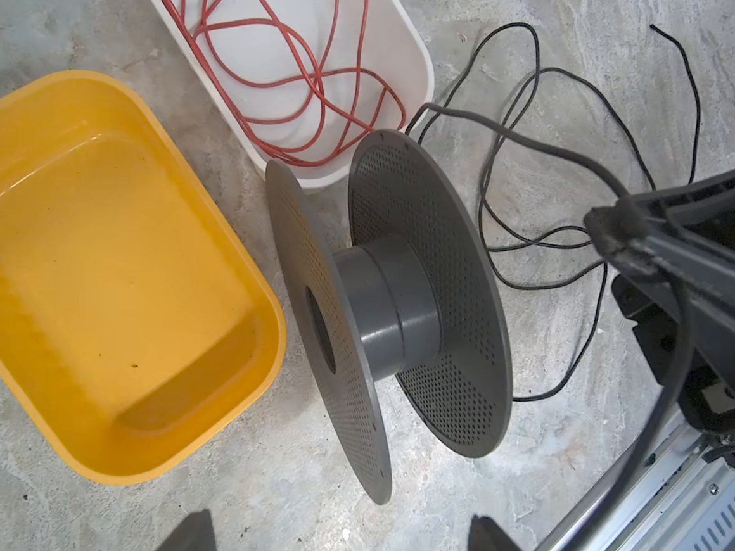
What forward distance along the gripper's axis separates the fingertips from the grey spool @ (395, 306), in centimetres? Around 14.5 centimetres to go.
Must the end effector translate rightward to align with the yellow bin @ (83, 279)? no
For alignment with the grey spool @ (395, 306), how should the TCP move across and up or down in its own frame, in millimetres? To line the gripper up with the grey spool @ (395, 306) in its own frame, it should move 33 millimetres right and 26 millimetres down.
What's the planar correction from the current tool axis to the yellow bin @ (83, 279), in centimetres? It's 19.5 centimetres left and 5.3 centimetres down in the gripper's frame.
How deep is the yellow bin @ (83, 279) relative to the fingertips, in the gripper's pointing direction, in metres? About 0.238 metres.
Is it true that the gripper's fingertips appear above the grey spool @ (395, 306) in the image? No.
